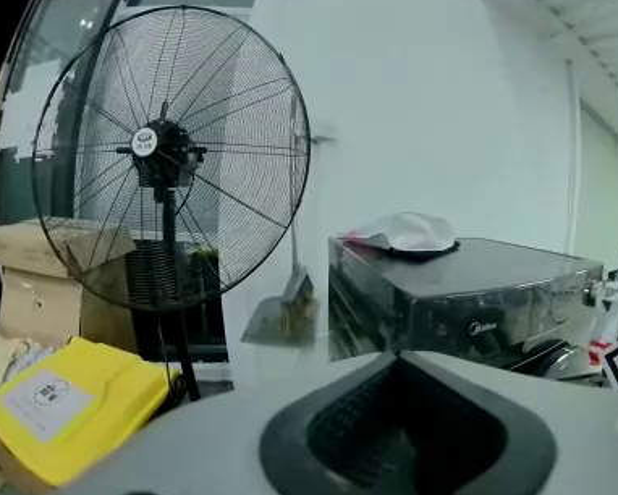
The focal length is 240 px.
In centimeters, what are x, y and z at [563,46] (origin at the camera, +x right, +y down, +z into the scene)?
(181.5, -161.9, 84.0)

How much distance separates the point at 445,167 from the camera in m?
0.97

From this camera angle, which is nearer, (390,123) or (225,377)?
(390,123)

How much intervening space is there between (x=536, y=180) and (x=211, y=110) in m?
1.75

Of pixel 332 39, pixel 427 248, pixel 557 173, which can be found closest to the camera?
pixel 427 248

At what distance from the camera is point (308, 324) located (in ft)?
2.64

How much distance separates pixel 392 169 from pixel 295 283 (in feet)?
1.99

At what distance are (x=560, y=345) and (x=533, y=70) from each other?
1.79 meters

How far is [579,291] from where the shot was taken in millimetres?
273

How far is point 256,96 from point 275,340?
32.64 inches

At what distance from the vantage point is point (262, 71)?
0.76 m

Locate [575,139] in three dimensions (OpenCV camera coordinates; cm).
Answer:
(195.5, -84.8, 103.2)

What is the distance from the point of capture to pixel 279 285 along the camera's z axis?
946 mm

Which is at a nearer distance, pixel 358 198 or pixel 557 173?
pixel 358 198

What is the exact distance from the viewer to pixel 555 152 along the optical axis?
1.05 metres

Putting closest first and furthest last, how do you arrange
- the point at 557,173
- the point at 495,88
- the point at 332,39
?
the point at 332,39 < the point at 495,88 < the point at 557,173

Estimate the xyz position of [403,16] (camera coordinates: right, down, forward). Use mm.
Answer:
(355, -1083, 808)

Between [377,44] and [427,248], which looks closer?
[427,248]

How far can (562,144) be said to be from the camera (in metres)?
1.05

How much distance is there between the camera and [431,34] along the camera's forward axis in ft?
2.74

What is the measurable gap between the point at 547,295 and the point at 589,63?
104.93 inches

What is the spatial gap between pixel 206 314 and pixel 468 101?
173.0 centimetres

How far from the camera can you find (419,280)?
0.986ft
